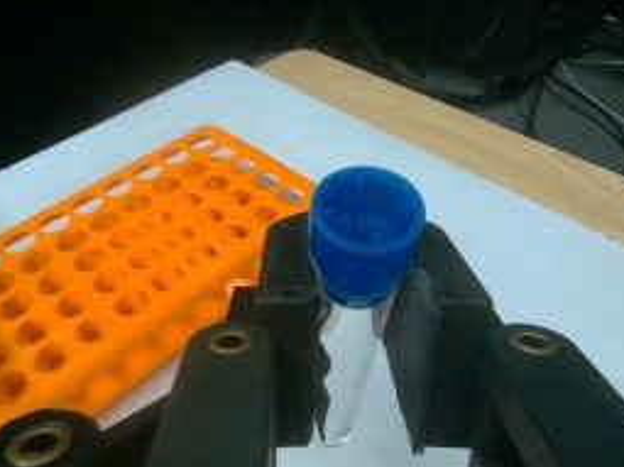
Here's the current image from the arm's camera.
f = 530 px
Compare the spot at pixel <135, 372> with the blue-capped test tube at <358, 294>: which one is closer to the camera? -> The blue-capped test tube at <358, 294>
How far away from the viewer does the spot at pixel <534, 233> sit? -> 36 cm
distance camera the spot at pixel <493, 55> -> 149 cm
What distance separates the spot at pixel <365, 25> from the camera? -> 152 cm
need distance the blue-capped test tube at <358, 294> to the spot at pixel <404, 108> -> 46 cm
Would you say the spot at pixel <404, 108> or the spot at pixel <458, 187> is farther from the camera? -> The spot at pixel <404, 108>
